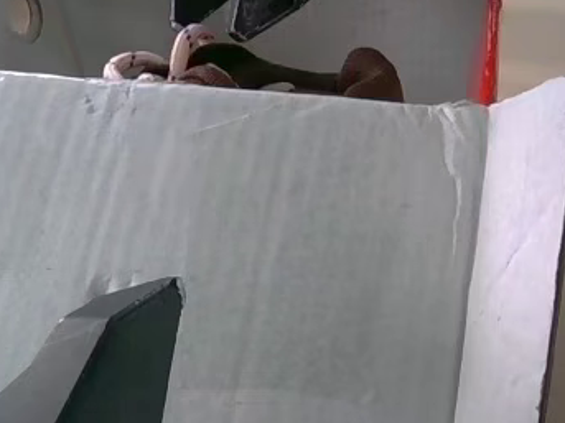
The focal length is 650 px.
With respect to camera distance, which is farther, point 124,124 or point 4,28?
point 4,28

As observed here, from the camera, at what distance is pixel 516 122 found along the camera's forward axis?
0.305 feet

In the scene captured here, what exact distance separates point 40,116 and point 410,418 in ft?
0.258

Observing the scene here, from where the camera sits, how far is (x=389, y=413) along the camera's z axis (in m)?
0.088

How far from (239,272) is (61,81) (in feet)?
0.156

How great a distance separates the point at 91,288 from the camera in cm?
10.2

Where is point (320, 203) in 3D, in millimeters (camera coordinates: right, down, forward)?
(6, -1, 101)

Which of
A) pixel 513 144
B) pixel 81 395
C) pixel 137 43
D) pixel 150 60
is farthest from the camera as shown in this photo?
pixel 137 43

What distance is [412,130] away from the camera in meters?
0.102

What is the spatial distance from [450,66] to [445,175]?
0.113 metres

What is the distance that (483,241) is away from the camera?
3.60 inches

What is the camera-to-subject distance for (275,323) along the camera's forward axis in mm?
95

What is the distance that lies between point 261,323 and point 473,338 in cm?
3.1

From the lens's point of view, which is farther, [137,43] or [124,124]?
[137,43]

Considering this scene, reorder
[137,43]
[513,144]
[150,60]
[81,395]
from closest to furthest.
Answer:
[81,395]
[513,144]
[150,60]
[137,43]

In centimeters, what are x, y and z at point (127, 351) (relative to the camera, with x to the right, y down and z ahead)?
(-1.9, 1.8, 8.3)

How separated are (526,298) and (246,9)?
0.114 meters

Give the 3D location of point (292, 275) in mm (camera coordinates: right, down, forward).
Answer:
(2, 10, 98)

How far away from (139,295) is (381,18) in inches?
5.45

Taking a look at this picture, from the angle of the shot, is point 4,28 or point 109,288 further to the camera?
point 4,28

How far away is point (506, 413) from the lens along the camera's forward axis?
2.93 inches

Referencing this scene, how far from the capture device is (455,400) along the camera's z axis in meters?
0.086

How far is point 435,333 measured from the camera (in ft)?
0.297
